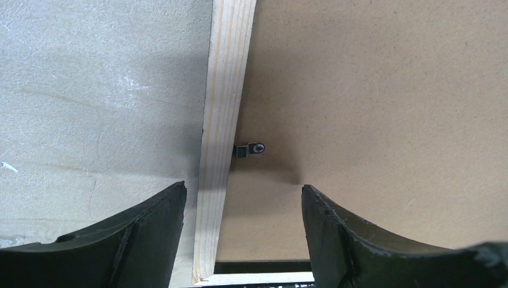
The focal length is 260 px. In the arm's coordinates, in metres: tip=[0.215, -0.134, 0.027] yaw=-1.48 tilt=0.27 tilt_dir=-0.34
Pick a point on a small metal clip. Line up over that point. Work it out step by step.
Small metal clip: at (251, 149)
Spot straight below the gripper: (242, 175)
Gap right in the picture ≈ 0.005 m
Gap up in the picture ≈ 0.020 m
Picture right, in the arm's axes = (cos(yaw), sin(yaw)) = (cos(-1.48), sin(-1.48)) = (0.091, -0.996)
Picture up, in the arm's axes = (-sin(yaw), cos(yaw)) = (0.996, 0.091)
Move = gap right × picture right + gap up × picture up = 0.005 × (0.091, -0.996) + 0.020 × (0.996, 0.091) = (0.020, -0.003) m
Goal = tip + move = (0.215, -0.134) + (0.020, -0.003) = (0.235, -0.137) m
Length of the move = √(0.020² + (-0.003)²) = 0.02022 m
Lined up to begin with (within 0.02 m)? 0.02022 ≥ 0.02, so no
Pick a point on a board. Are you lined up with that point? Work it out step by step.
Board: at (371, 90)
Spot straight below the gripper: (242, 175)
Gap right in the picture ≈ 0.069 m
Gap up in the picture ≈ 0.053 m
Picture right, in the arm's axes = (cos(yaw), sin(yaw)) = (cos(-1.48), sin(-1.48)) = (0.091, -0.996)
Picture up, in the arm's axes = (-sin(yaw), cos(yaw)) = (0.996, 0.091)
Move = gap right × picture right + gap up × picture up = 0.069 × (0.091, -0.996) + 0.053 × (0.996, 0.091) = (0.059, -0.064) m
Goal = tip + move = (0.215, -0.134) + (0.059, -0.064) = (0.274, -0.198) m
Length of the move = √(0.059² + (-0.064)²) = 0.087 m
Lined up (within 0.02 m)? 0.087 ≥ 0.02, so no
